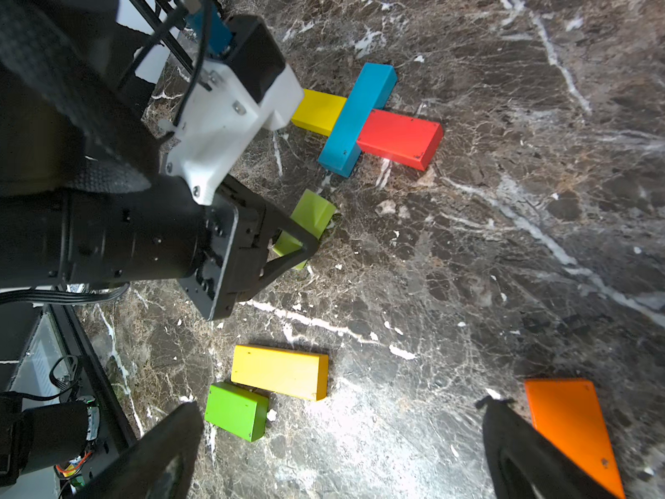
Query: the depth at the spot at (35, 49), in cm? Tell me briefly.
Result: Close to 6.5 centimetres.
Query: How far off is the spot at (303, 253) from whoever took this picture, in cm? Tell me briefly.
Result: Looks like 22.8 centimetres.
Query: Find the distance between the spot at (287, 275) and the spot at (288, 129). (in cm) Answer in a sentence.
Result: They're about 14.6 centimetres apart.
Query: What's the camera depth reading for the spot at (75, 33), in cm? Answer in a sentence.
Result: It's roughly 7.3 centimetres from the lens.
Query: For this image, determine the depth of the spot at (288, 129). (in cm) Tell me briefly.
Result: 29.9 centimetres or so.
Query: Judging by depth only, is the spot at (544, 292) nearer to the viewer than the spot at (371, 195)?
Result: yes
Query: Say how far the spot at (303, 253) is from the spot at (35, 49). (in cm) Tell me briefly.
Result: About 17.5 centimetres apart.
